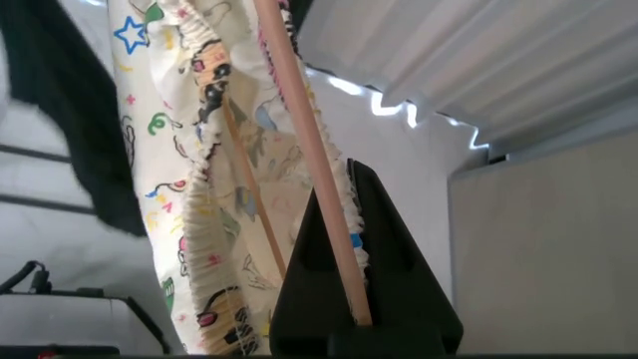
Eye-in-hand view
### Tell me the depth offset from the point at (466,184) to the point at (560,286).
I'd say -39.8 cm.

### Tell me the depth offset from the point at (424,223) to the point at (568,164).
I'd say -32.0 cm.

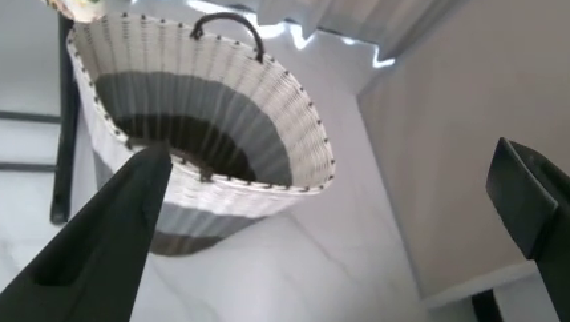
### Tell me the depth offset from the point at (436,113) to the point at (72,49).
I'd say -59.4 cm.

